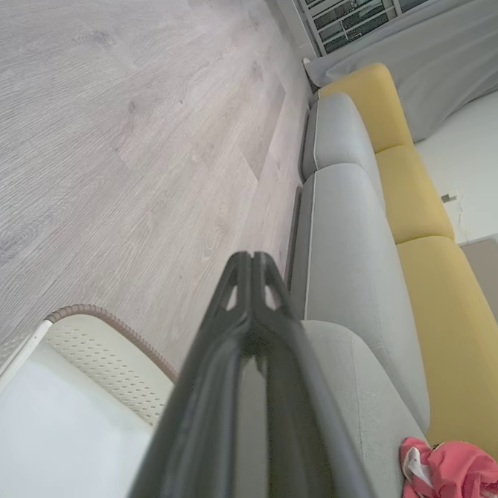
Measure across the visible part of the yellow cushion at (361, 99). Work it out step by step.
Actual size ≈ 64.7 cm
Endpoints: (349, 73), (385, 149)
Apparent size = √((385 − 349)² + (149 − 73)²) = 84 px
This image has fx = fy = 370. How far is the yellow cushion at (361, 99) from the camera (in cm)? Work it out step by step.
Distance = focal length × actual size ÷ apparent size = 370 × 64.7 ÷ 84 = 285.0 cm
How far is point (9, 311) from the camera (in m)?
0.474
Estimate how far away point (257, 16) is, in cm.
233.3
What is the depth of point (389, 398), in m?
0.671
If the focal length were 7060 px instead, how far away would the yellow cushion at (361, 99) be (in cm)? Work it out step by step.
Distance = focal length × actual size ÷ apparent size = 7060 × 64.7 ÷ 84 = 5437.9 cm
